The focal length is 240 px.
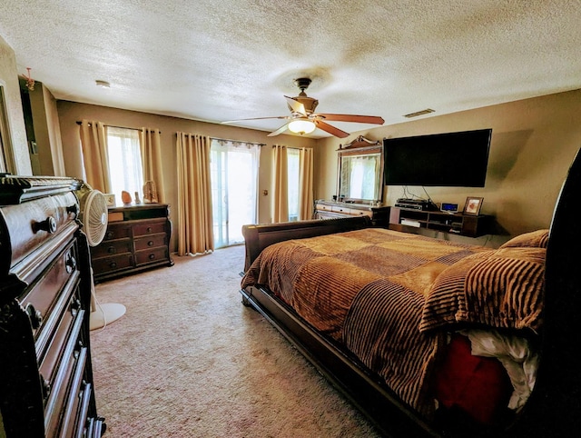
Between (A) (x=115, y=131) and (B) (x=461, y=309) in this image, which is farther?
(A) (x=115, y=131)

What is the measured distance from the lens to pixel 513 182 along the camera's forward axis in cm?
314

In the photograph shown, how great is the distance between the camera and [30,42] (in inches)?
72.8

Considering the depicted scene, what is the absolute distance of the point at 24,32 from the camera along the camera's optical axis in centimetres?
172

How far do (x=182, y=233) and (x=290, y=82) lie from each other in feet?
10.0

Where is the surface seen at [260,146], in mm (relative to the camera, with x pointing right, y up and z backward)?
(-623, 1479, -4945)

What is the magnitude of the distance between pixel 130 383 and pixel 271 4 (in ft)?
8.51

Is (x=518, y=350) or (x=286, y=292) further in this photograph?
(x=286, y=292)

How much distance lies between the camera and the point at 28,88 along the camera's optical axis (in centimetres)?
259

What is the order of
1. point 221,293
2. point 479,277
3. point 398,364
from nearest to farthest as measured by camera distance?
point 479,277
point 398,364
point 221,293

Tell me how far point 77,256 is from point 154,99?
2.85m

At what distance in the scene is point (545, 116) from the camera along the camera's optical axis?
283 cm

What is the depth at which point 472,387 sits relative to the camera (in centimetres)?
97

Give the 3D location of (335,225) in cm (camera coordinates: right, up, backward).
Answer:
(59, -9, -318)

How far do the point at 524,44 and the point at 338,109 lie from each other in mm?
2019

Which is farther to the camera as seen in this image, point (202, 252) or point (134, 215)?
point (202, 252)

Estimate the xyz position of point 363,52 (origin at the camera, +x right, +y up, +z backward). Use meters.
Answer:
(0.59, 1.36, -1.96)

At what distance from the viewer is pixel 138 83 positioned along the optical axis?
264cm

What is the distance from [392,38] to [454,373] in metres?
2.13

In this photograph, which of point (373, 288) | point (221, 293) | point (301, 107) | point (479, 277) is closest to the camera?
point (479, 277)

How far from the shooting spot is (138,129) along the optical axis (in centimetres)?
372

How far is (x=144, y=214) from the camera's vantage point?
3547mm

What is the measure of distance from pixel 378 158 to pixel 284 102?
2.24m
